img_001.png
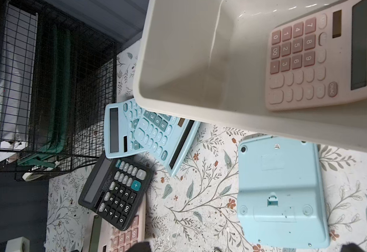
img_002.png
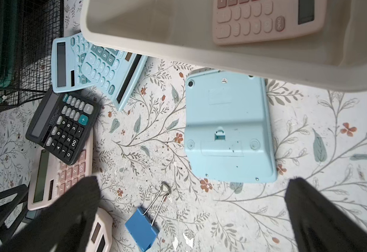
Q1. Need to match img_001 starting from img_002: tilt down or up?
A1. Up

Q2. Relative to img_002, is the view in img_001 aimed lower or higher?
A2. Higher

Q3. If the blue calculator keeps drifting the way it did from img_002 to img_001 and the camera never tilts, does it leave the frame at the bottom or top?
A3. Bottom

